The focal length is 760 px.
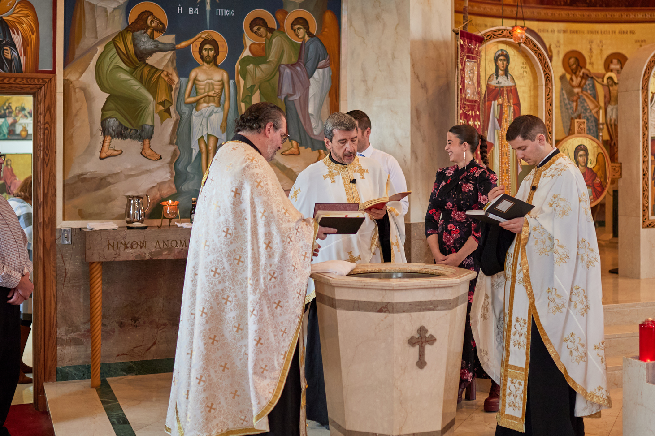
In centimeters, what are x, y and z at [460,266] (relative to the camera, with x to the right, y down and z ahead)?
(86, 31, 491)

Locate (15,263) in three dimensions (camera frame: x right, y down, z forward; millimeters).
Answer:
(-1801, 259, 4487)

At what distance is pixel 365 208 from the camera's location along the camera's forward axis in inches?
167

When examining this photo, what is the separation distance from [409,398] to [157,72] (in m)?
3.75

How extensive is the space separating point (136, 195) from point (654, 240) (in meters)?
5.32

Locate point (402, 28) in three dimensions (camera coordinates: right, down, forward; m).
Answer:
(0.64, -1.61, 6.40)

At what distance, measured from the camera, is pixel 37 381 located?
574 centimetres

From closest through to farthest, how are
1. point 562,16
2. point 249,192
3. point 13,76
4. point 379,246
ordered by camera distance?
point 249,192 → point 379,246 → point 13,76 → point 562,16

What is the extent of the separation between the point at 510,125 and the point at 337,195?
1218 millimetres

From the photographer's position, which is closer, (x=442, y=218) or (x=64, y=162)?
(x=442, y=218)

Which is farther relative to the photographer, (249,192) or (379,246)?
(379,246)

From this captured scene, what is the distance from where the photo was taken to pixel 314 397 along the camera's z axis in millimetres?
4720

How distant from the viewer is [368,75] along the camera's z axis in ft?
21.6

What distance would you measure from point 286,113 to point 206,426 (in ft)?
11.7

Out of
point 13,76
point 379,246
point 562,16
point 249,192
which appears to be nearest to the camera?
point 249,192

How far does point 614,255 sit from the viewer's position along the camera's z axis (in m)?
10.7

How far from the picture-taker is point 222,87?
250 inches

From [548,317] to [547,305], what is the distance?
6cm

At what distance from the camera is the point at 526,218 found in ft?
13.2

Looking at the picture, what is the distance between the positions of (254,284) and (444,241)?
1884 millimetres

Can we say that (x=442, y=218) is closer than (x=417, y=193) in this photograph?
Yes

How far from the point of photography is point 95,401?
17.4 ft

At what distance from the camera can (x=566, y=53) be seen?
13.4 metres
